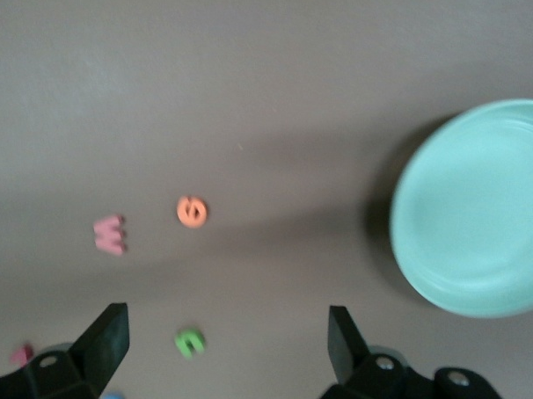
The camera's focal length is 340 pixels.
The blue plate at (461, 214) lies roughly 25.8 centimetres from the fingertips.
